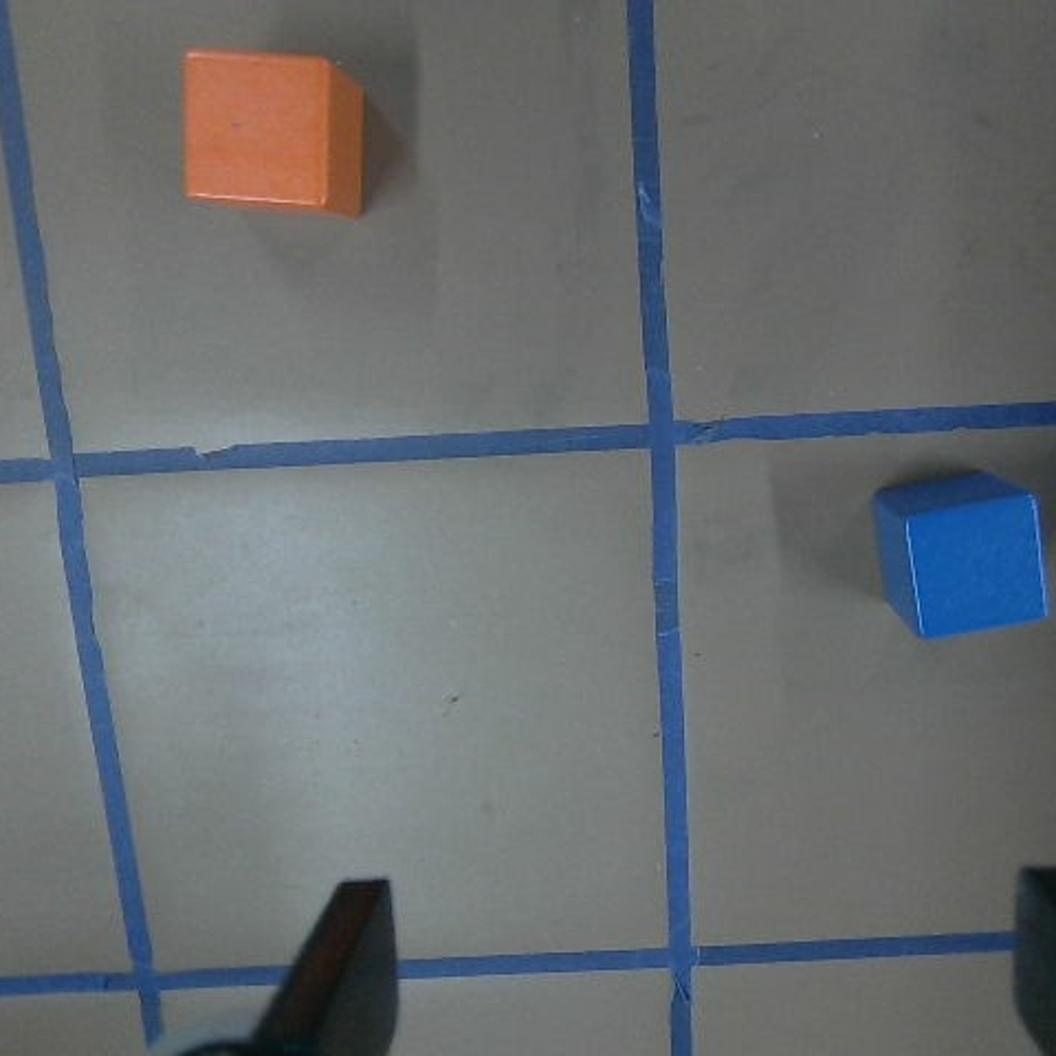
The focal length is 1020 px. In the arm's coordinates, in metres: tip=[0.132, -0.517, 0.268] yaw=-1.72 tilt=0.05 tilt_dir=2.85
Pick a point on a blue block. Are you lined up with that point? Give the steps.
Blue block: at (958, 537)
Where the gripper would land: (658, 572)
Error right in the image ≈ 0.109 m
Error up in the image ≈ 0.021 m
Image right, in the arm's axes = (cos(yaw), sin(yaw)) = (cos(-1.72), sin(-1.72)) = (-0.149, -0.989)
Image up, in the arm's axes = (-sin(yaw), cos(yaw)) = (0.989, -0.149)
Move = error right × image right + error up × image up = 0.109 × (-0.149, -0.989) + 0.021 × (0.989, -0.149) = (0.005, -0.111) m
Target = tip + move = (0.132, -0.517) + (0.005, -0.111) = (0.137, -0.628) m
Length of the move = √(0.005² + (-0.111)²) = 0.111 m
Lined up (within 0.02 m)? 0.111 ≥ 0.02, so no
